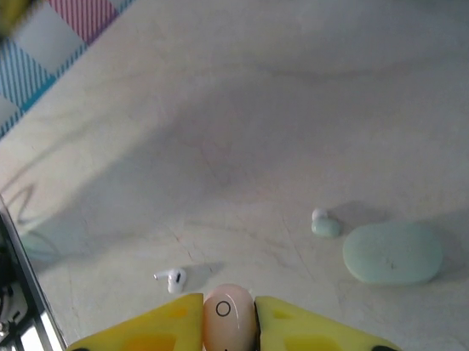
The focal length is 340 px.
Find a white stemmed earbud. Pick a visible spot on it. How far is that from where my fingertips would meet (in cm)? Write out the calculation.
Where the fingertips would meet: at (230, 313), depth ~ 9.3 cm
White stemmed earbud: at (176, 277), depth ~ 29.0 cm
Ahead = object depth - fingertip depth = 29.0 - 9.3 = 19.7 cm
Right of the fingertips ~ -4.3 cm
Down from the fingertips ~ 4.3 cm
Total distance = sqrt(ahead**2 + right**2 + down**2) = sqrt(19.7**2 + (-4.3)**2 + 4.3**2) = 20.6 cm
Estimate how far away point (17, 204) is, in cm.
46.1
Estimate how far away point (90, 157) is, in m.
0.44
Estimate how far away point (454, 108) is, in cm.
26.7
